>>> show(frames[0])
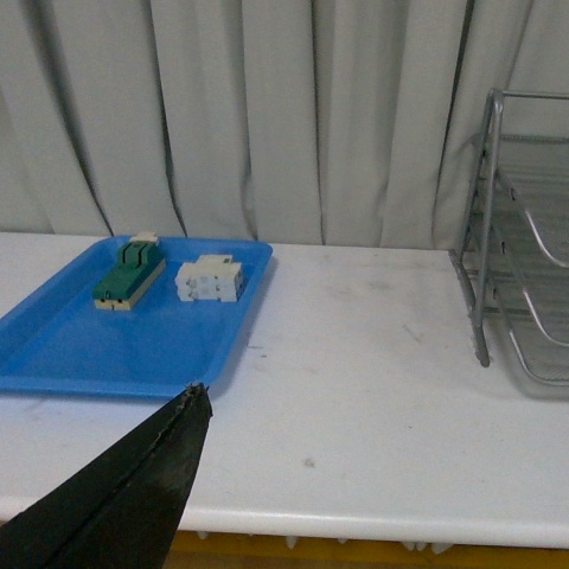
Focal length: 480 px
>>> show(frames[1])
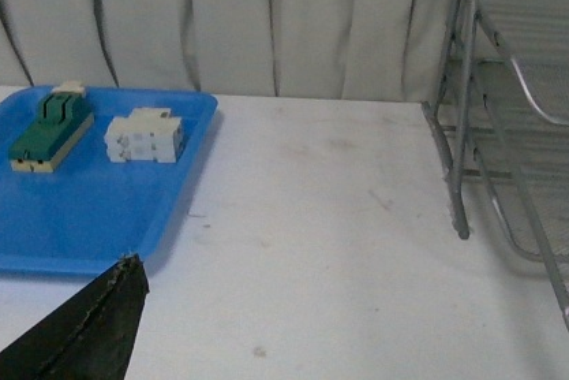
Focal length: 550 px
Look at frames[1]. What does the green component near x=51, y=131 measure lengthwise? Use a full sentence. The overall length of the green component near x=51, y=131 works out to 4.4in.
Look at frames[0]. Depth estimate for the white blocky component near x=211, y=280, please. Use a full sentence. From the lens, the white blocky component near x=211, y=280 is about 22.9in away.
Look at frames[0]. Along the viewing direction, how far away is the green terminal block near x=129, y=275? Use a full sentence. The green terminal block near x=129, y=275 lies at roughly 23.5in from the camera.
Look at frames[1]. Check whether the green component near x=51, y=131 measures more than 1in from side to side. Yep.
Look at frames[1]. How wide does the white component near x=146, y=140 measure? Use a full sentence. The width of the white component near x=146, y=140 is 3.2in.
